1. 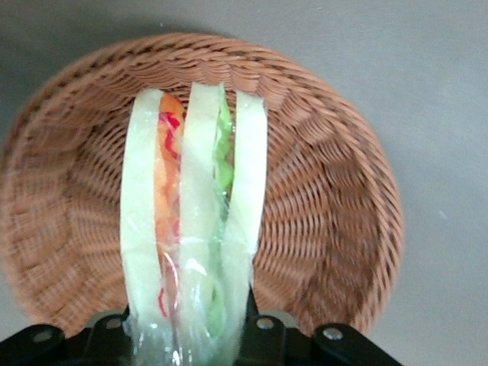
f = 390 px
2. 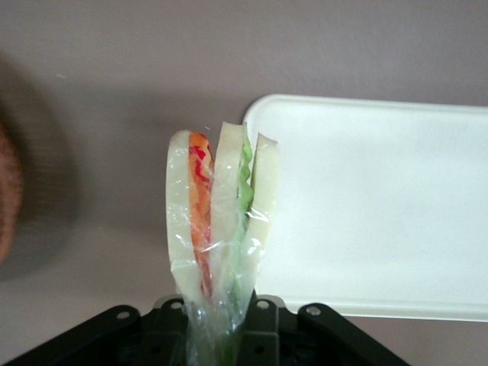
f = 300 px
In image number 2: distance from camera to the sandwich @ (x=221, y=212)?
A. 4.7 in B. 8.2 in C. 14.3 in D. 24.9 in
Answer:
A
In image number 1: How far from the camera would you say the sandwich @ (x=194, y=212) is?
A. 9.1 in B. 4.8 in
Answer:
B
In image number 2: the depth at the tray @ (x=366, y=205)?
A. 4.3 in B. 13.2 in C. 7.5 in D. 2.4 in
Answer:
B
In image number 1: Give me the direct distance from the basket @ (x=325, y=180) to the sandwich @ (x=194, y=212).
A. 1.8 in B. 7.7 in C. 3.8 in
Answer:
B
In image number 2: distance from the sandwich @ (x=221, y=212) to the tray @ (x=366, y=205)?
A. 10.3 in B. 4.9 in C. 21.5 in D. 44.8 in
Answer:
A
